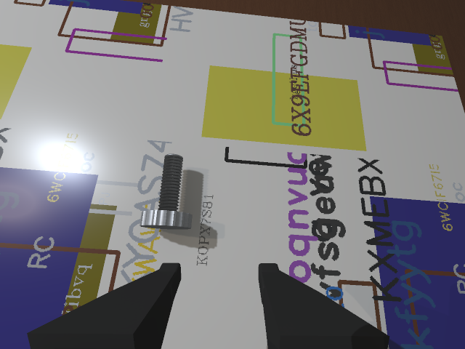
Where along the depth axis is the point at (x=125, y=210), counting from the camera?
About 20 centimetres.
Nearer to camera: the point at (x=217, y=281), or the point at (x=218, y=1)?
The point at (x=217, y=281).
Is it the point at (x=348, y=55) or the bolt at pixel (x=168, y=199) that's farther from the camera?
The point at (x=348, y=55).
